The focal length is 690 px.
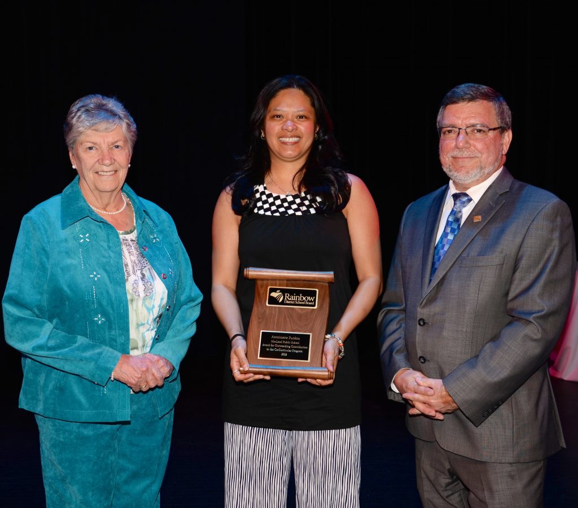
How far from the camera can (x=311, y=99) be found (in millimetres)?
2537

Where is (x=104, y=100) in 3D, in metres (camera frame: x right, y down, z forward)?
(-0.64, -0.53, 2.42)

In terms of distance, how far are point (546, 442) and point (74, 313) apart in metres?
1.58

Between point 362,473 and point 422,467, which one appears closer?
point 422,467

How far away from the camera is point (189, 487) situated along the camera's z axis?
12.4 feet

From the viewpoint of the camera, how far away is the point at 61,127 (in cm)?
646

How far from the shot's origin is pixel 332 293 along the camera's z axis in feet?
8.08

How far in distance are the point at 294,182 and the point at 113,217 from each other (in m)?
0.67

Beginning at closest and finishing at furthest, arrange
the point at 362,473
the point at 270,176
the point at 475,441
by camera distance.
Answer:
the point at 475,441
the point at 270,176
the point at 362,473

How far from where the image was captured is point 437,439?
7.51 feet

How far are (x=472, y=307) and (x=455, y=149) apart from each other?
20.8 inches

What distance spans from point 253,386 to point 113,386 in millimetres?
477

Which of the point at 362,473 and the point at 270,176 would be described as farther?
the point at 362,473

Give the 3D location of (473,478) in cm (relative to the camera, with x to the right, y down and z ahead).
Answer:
(59, 72, 222)

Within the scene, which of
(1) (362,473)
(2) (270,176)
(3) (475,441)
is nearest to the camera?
(3) (475,441)

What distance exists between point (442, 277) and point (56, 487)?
1441mm

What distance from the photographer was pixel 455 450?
2.24 metres

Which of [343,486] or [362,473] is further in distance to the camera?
[362,473]

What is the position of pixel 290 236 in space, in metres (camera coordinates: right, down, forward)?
(0.01, -0.06, 2.45)

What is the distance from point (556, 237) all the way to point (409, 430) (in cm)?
84

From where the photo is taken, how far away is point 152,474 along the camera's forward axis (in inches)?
96.0

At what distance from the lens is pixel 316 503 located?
2389 mm

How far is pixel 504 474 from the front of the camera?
2162 mm
